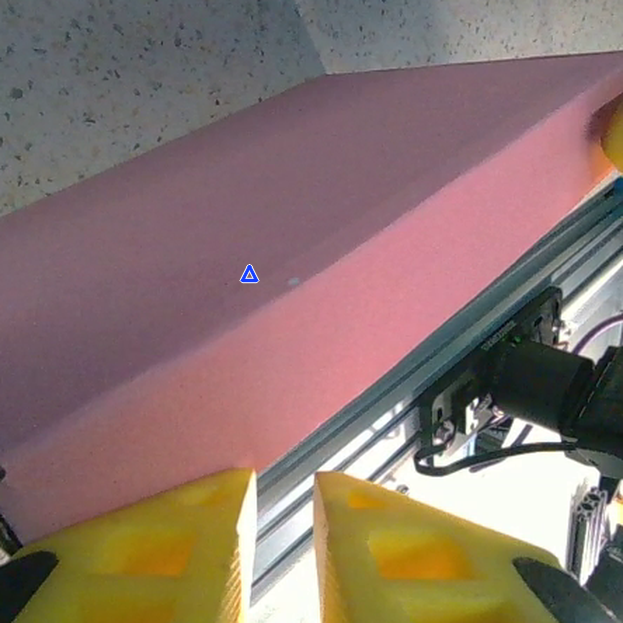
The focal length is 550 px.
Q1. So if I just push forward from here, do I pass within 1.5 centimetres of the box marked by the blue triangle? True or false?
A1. False

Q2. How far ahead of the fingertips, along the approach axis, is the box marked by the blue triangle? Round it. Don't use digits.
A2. Two centimetres

